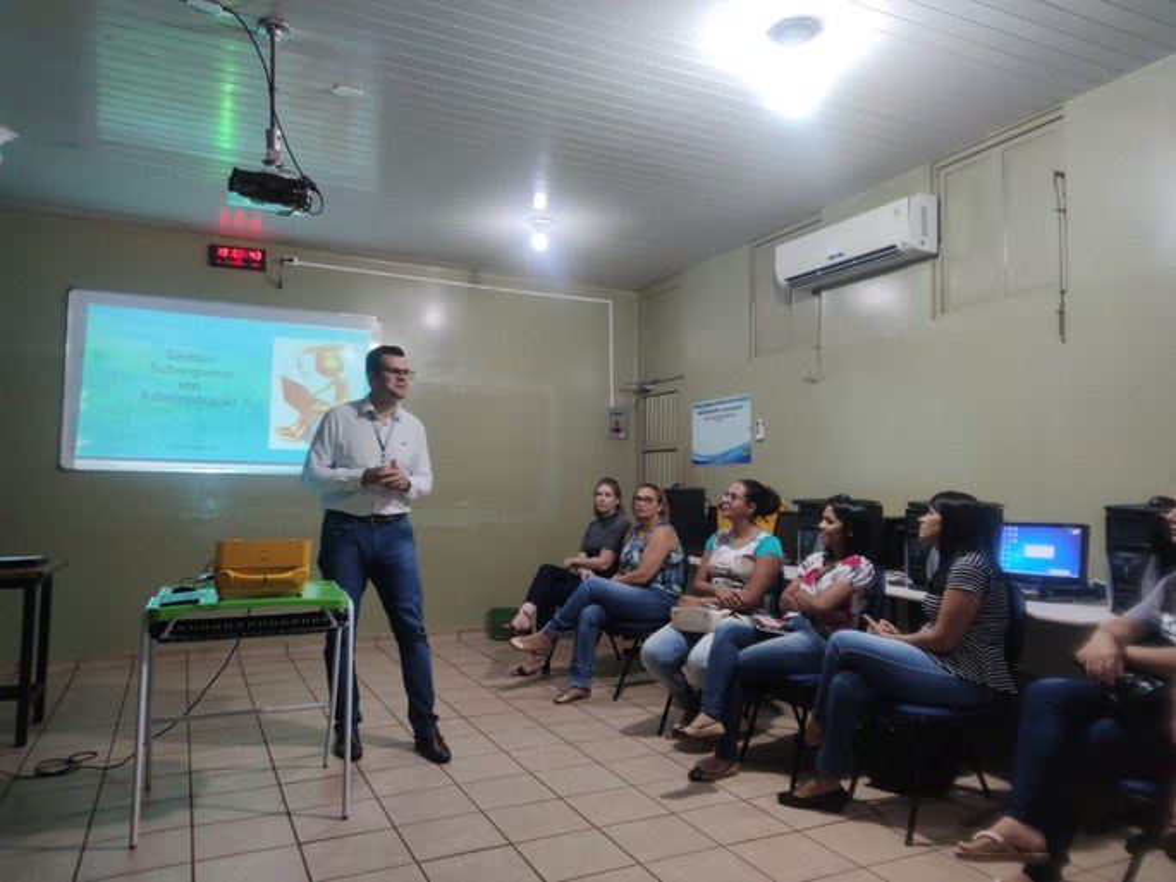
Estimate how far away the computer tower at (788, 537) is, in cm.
406.2
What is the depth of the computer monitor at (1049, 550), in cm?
287.1
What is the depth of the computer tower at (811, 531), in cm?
384.4
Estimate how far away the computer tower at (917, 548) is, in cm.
314.1
